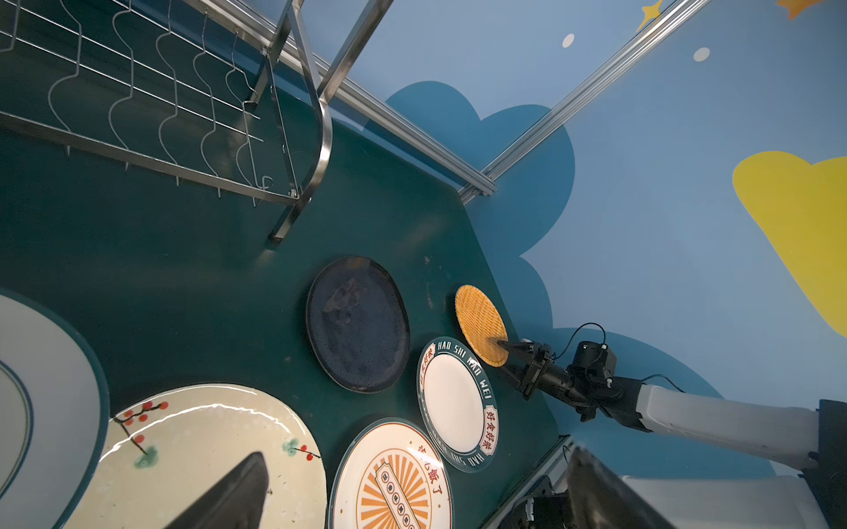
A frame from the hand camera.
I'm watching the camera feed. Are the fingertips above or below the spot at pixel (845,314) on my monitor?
In the shot, the fingertips are below the spot at pixel (845,314).
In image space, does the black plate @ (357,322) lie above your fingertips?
Yes.
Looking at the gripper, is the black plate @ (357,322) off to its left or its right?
left
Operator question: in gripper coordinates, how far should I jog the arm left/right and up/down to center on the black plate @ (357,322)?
You'd move 3.0in to the left and 5.0in down.
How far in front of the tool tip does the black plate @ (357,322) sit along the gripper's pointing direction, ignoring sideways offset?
Around 11.0in to go.
